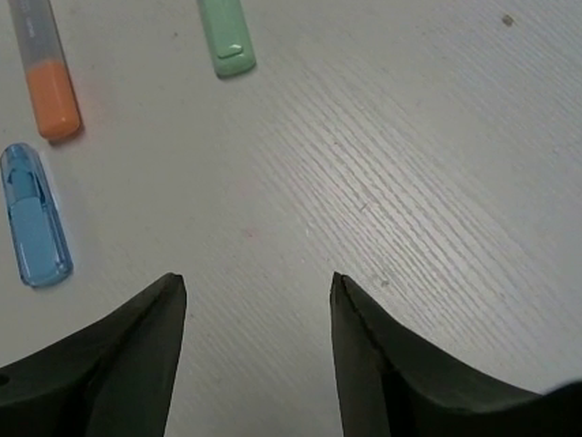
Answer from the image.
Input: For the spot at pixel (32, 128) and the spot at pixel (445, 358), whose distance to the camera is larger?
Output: the spot at pixel (32, 128)
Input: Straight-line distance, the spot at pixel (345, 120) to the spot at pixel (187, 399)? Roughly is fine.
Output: 17 centimetres
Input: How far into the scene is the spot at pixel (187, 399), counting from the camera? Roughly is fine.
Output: 27 centimetres
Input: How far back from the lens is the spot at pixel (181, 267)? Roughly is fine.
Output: 29 centimetres
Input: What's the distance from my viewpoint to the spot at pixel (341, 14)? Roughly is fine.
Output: 30 centimetres
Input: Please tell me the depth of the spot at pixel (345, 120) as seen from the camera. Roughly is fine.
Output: 29 centimetres
